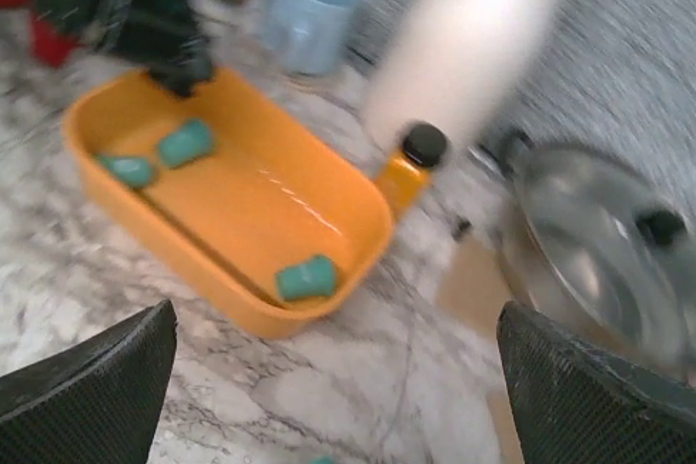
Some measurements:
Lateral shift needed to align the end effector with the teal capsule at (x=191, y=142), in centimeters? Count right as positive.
-12
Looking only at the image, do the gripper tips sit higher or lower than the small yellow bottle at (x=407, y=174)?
lower
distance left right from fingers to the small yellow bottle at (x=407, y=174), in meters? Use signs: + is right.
0.06
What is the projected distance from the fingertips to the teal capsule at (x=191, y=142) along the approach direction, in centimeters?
29
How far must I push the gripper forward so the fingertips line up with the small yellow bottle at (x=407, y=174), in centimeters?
27
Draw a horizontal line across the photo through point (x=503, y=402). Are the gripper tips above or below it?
above
